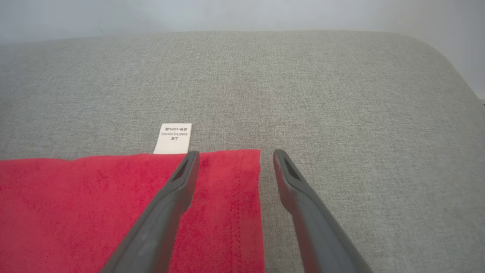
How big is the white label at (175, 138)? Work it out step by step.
Actual size: about 2.6 cm
Endpoints: (158, 138), (190, 138)
Apparent size = 190 - 158 = 32 px
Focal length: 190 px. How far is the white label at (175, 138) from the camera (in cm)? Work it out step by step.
Depth = focal length * actual size / apparent size = 190 * 2.6 / 32 = 15.4 cm
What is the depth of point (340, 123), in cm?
16.6
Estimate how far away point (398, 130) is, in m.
0.165
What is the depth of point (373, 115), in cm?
17.2
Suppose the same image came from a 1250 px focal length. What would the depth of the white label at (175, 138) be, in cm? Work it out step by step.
Depth = focal length * actual size / apparent size = 1250 * 2.6 / 32 = 101.6 cm
